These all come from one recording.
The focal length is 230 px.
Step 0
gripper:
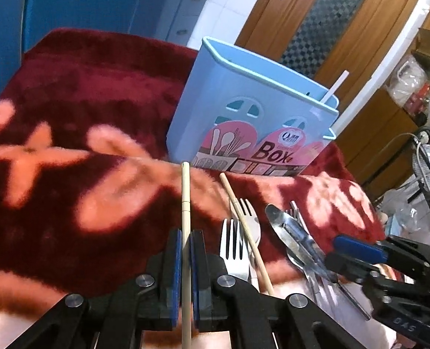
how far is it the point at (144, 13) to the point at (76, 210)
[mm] 906 millimeters
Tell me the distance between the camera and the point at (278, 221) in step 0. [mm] 197 millimeters
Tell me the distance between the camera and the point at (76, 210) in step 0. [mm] 139 millimeters
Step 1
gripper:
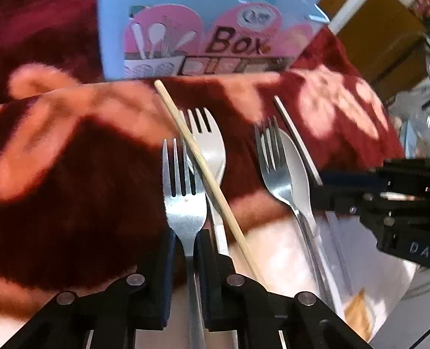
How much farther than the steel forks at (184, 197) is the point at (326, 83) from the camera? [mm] 99 millimeters
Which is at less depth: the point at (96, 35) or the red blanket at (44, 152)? the red blanket at (44, 152)
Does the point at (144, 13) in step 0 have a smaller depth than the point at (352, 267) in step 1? no
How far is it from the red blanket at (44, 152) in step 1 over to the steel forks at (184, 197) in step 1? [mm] 89 millimeters
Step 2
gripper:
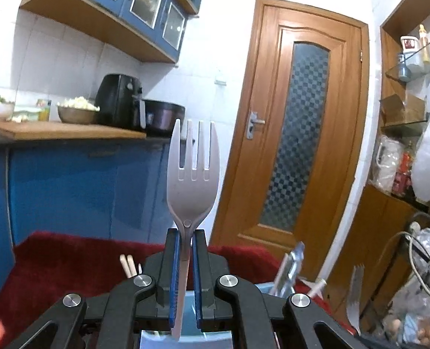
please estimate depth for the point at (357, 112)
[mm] 1286 millimeters
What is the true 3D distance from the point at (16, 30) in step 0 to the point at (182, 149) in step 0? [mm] 490 millimeters
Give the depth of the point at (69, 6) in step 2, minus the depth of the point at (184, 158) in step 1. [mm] 480 millimeters
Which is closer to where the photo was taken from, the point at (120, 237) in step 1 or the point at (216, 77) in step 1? the point at (120, 237) in step 1
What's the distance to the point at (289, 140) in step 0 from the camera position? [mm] 224 millimeters
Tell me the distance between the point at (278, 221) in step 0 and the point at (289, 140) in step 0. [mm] 83 millimeters
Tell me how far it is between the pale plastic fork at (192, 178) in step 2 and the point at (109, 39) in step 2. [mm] 1368 millimeters
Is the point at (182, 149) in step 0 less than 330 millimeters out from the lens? yes
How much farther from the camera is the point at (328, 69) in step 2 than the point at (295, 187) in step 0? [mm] 1019 millimeters
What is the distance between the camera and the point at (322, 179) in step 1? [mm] 164 millimeters
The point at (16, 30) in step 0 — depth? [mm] 278 millimeters
